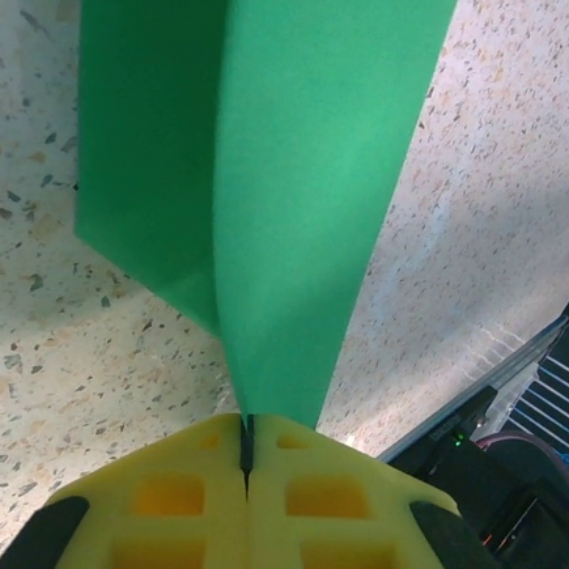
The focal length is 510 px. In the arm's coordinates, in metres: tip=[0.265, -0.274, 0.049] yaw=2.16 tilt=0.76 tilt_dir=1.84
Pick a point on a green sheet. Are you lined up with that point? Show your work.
Green sheet: pixel (190, 114)
Where the gripper would land, going straight down: (135, 324)
Error right in the picture: about 0.006 m
Error up in the picture: about 0.055 m
Picture right, in the arm's axes = (cos(yaw), sin(yaw)) = (cos(2.16), sin(2.16)) = (-0.556, 0.831)
Picture up, in the arm's axes = (-sin(yaw), cos(yaw)) = (-0.831, -0.556)
Move = error right * picture right + error up * picture up = 0.006 * (-0.556, 0.831) + 0.055 * (-0.831, -0.556) = (-0.049, -0.026) m
New position = tip + move = (0.265, -0.274) + (-0.049, -0.026) = (0.216, -0.300) m
Length of the move = sqrt((-0.049)^2 + (-0.026)^2) = 0.055 m
Lined up (within 0.02 m)? 0.055 >= 0.02, so no
